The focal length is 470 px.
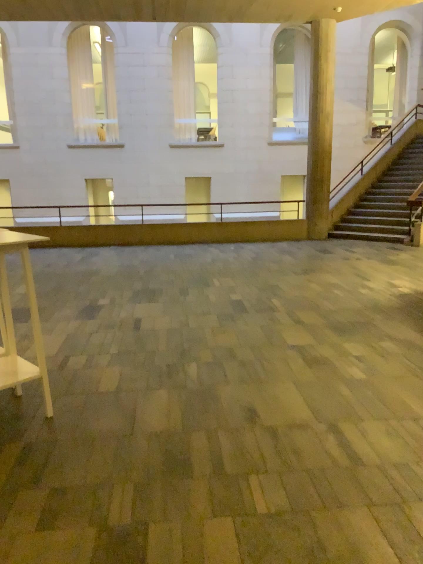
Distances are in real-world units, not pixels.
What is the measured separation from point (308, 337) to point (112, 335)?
1873mm

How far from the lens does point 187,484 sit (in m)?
2.38

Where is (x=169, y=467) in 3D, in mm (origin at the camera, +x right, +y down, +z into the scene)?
(-219, 1025, 2527)

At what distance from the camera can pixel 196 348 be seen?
13.9ft

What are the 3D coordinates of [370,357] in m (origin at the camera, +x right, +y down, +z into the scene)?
(1.34, 0.68, 3.96)

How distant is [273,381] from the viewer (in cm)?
354

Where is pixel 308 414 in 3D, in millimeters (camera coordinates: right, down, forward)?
(634, 896, 3053)

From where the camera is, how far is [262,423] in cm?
296

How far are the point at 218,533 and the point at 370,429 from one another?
4.09 ft

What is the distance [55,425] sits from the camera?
2955 millimetres

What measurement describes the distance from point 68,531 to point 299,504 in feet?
3.47

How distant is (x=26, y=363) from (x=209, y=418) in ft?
4.21

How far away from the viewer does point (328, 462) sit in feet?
8.32

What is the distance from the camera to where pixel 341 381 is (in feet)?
11.5

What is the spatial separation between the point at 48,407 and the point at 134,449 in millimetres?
712

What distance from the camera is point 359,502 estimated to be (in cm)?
223

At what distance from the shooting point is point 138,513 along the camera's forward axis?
218 cm
